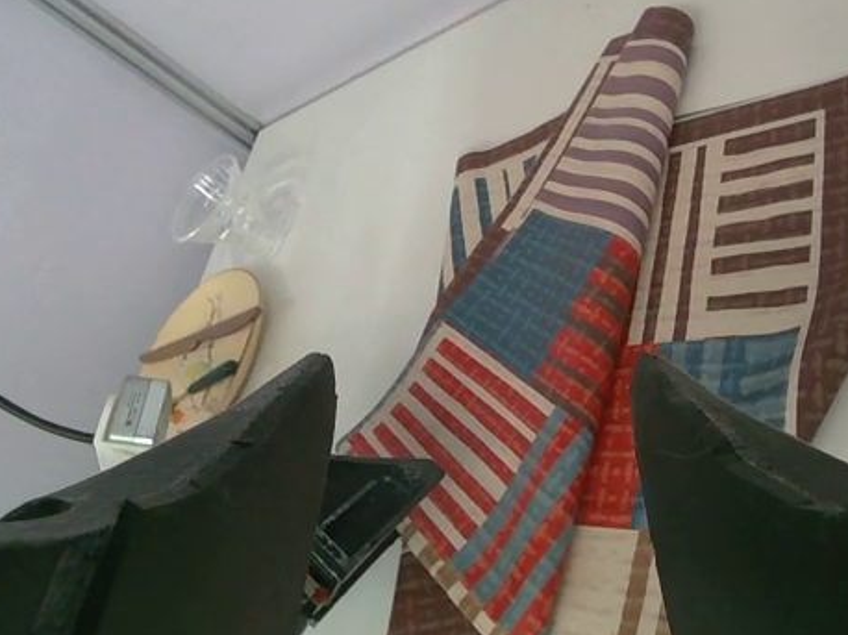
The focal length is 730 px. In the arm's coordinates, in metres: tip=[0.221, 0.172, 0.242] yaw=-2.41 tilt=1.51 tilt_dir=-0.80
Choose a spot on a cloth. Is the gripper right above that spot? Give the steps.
Cloth: pixel (748, 265)
Where the gripper would land: (815, 573)
Offset right in the picture ~ 0.005 m, ignoring height (the point only appears left of the landing spot because of the viewpoint)
Offset up in the picture ~ 0.162 m
Picture right, in the arm's axes = (cos(yaw), sin(yaw)) = (cos(-2.41), sin(-2.41)) = (-0.744, -0.668)
Picture up, in the arm's axes = (-sin(yaw), cos(yaw)) = (0.668, -0.744)
Move = offset right * picture right + offset up * picture up = 0.005 * (-0.744, -0.668) + 0.162 * (0.668, -0.744) = (0.104, -0.124) m
Target = tip + move = (0.221, 0.172) + (0.104, -0.124) = (0.325, 0.048) m
Distance to move = sqrt(0.104**2 + (-0.124)**2) = 0.162 m
Lined up (within 0.02 m)? 0.162 >= 0.02, so no
